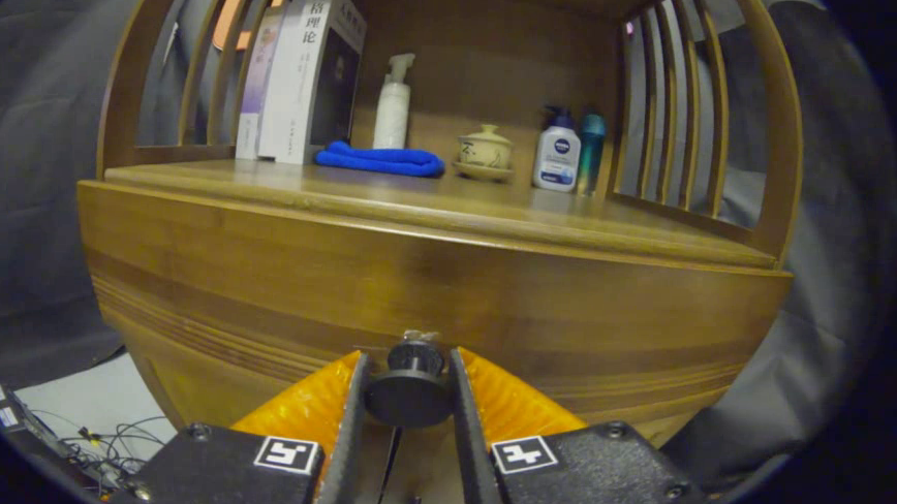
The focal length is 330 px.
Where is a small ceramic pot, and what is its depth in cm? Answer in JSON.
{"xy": [485, 148], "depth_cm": 40.7}
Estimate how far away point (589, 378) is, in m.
0.148
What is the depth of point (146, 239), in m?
0.159
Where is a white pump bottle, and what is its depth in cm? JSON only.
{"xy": [393, 101], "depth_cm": 43.4}
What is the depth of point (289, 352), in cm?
15.8
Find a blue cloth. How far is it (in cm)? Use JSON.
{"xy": [416, 163], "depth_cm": 35.9}
